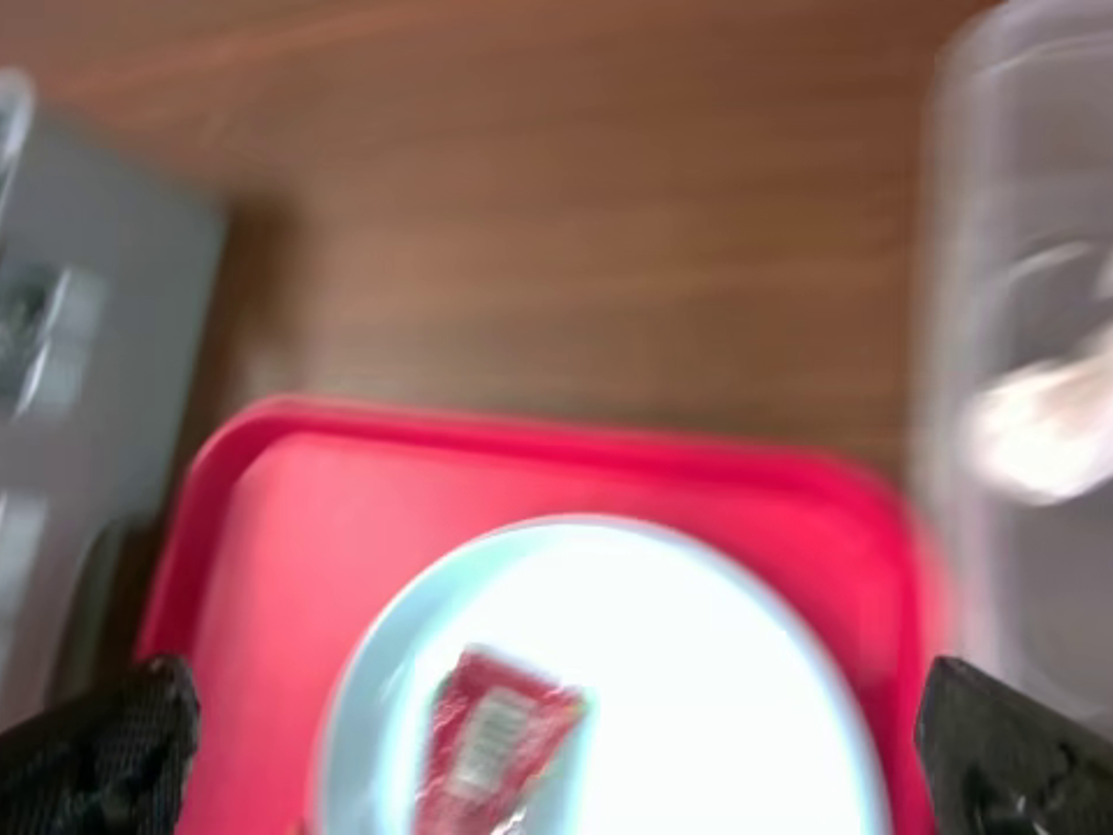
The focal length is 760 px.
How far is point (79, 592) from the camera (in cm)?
31.6
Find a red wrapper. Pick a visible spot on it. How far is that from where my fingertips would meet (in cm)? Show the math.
Where the fingertips would meet: at (554, 692), depth ~ 9.5 cm
Red wrapper: at (508, 715), depth ~ 25.0 cm
Ahead = object depth - fingertip depth = 25.0 - 9.5 = 15.5 cm
Right of the fingertips ~ -1.6 cm
Down from the fingertips ~ 6.5 cm
Distance = sqrt(ahead**2 + right**2 + down**2) = sqrt(15.5**2 + (-1.6)**2 + 6.5**2) = 16.9 cm
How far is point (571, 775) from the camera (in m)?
0.256
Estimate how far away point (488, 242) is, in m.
0.328
